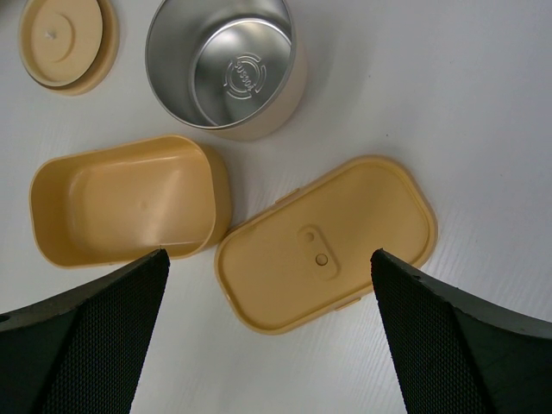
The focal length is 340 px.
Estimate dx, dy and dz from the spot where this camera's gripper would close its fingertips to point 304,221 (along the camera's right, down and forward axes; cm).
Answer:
(2.7, -1.1, 13.2)

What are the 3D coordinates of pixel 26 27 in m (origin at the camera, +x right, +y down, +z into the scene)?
(-0.258, -0.189, 0.346)

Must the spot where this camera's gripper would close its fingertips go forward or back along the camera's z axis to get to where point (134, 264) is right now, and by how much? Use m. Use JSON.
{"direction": "back", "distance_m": 0.028}

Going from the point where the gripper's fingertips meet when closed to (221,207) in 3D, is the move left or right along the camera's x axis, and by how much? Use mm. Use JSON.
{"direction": "left", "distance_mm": 41}

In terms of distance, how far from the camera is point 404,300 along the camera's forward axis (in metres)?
0.113

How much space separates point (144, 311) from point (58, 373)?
0.160ft

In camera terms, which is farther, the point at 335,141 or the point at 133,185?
the point at 133,185

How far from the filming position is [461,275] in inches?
10.14

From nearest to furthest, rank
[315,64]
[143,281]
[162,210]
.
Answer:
1. [143,281]
2. [315,64]
3. [162,210]

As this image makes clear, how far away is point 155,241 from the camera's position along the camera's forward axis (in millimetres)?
321

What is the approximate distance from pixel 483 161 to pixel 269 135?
169 mm

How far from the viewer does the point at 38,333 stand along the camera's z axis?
6.7 centimetres

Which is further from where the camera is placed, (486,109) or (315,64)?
(315,64)

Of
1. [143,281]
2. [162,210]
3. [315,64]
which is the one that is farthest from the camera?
[162,210]

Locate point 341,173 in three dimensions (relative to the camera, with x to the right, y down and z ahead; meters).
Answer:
(0.052, -0.029, 0.271)

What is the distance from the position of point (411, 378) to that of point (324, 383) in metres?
0.204

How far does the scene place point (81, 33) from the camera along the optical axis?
1.081 feet

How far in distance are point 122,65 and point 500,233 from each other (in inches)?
14.42

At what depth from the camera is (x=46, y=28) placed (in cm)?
34.1

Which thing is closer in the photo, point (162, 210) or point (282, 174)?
point (282, 174)

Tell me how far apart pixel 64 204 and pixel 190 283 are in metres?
0.155

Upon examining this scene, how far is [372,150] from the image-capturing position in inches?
10.72

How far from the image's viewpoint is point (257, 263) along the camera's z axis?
11.53 inches

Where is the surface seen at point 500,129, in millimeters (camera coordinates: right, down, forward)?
(167, -60, 248)

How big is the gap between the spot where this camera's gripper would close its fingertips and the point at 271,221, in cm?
14.0

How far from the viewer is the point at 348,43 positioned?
0.275 metres

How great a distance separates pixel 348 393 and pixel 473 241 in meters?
0.161
